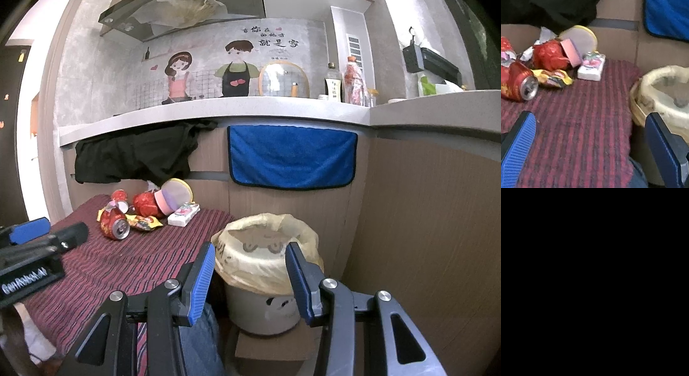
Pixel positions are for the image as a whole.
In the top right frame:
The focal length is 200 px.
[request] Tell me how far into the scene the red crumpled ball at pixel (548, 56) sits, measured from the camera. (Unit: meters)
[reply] 0.445 m.
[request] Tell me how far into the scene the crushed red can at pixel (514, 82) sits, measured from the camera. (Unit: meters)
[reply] 0.378 m.
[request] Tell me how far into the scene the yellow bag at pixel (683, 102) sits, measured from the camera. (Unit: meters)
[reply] 0.399 m.
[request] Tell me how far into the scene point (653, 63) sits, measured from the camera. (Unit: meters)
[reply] 0.577 m.
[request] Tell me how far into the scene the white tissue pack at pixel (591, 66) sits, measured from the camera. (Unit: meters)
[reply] 0.502 m.
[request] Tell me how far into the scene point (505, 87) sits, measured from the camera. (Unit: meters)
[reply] 0.396 m.
